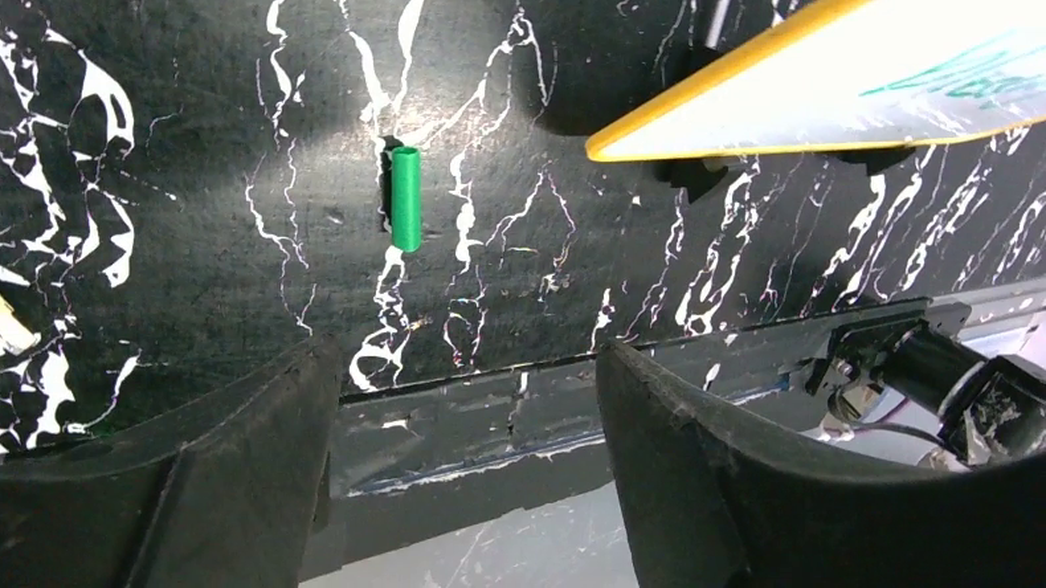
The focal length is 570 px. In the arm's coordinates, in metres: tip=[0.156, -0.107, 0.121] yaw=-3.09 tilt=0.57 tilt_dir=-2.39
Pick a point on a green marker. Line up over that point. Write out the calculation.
Green marker: pixel (404, 156)
Spot straight below the gripper: (353, 201)
Offset right in the image ≈ 0.018 m
Offset up in the image ≈ 0.020 m
Image right, in the arm's axes = (cos(yaw), sin(yaw)) = (cos(-3.09), sin(-3.09)) = (-0.999, -0.052)
Image up, in the arm's axes = (-sin(yaw), cos(yaw)) = (0.052, -0.999)
Move = offset right × image right + offset up × image up = 0.018 × (-0.999, -0.052) + 0.020 × (0.052, -0.999) = (-0.017, -0.021) m
Goal = tip + move = (0.156, -0.107) + (-0.017, -0.021) = (0.139, -0.128) m
Length of the move = √((-0.017)² + (-0.021)²) = 0.027 m
Lined up already (within 0.02 m)? 0.027 ≥ 0.02, so no
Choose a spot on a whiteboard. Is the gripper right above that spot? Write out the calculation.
Whiteboard: pixel (903, 64)
Spot straight below the gripper: (353, 201)
Offset right in the image ≈ 0.151 m
Offset up in the image ≈ 0.060 m
Image right, in the arm's axes = (cos(yaw), sin(yaw)) = (cos(-3.09), sin(-3.09)) = (-0.999, -0.052)
Image up, in the arm's axes = (-sin(yaw), cos(yaw)) = (0.052, -0.999)
Move = offset right × image right + offset up × image up = 0.151 × (-0.999, -0.052) + 0.060 × (0.052, -0.999) = (-0.148, -0.068) m
Goal = tip + move = (0.156, -0.107) + (-0.148, -0.068) = (0.008, -0.175) m
Length of the move = √((-0.148)² + (-0.068)²) = 0.163 m
Lined up (within 0.02 m)? 0.163 ≥ 0.02, so no
